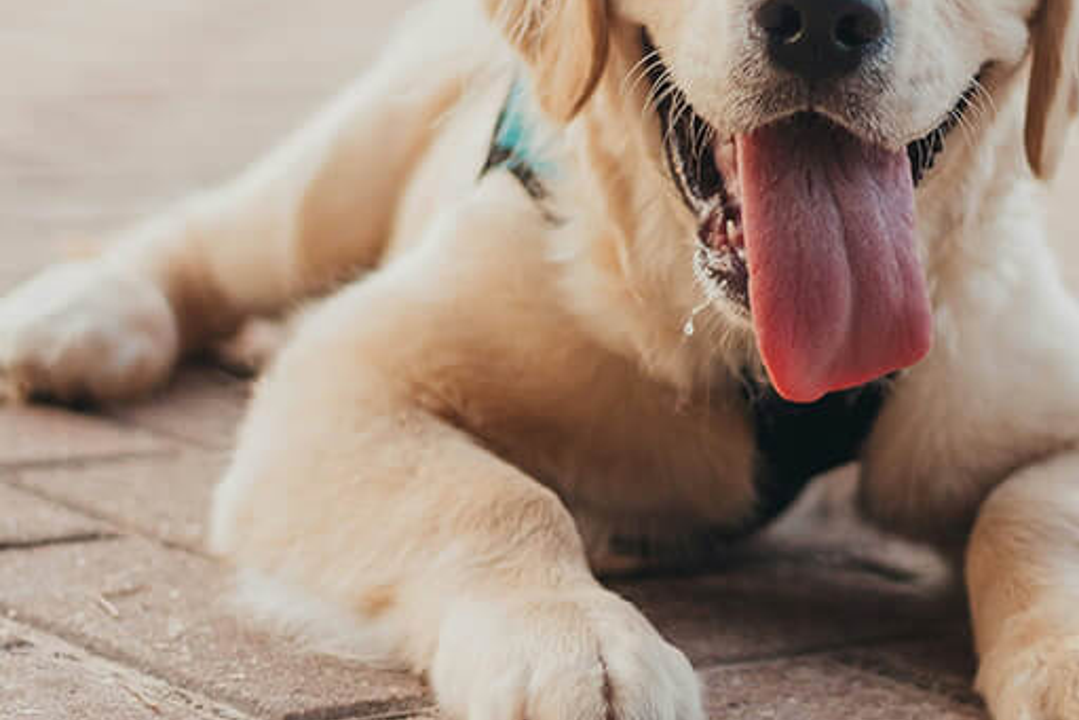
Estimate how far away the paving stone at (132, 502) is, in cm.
318.8
